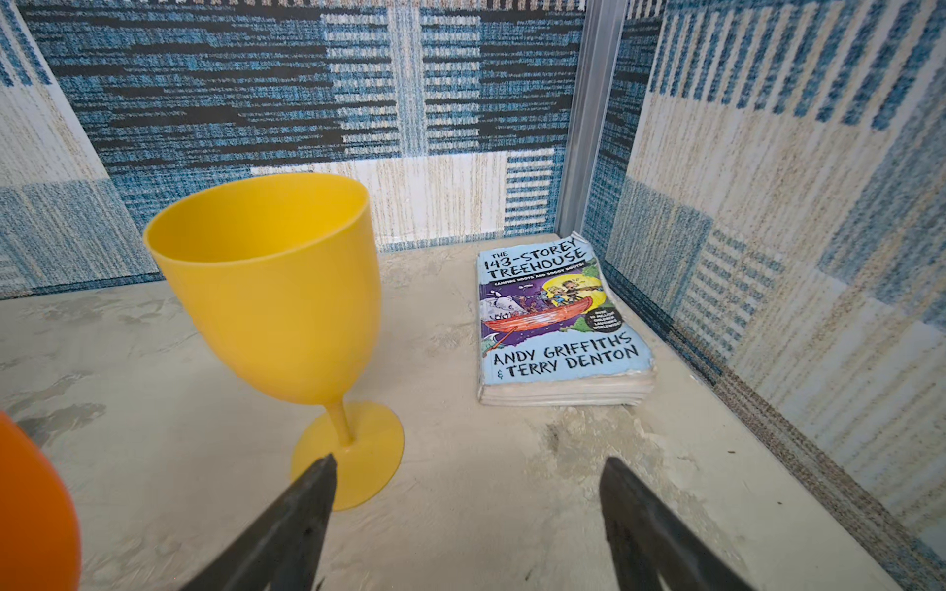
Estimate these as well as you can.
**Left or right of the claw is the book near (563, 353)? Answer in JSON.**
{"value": "right"}

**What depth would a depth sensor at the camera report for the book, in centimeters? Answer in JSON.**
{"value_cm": 26.5}

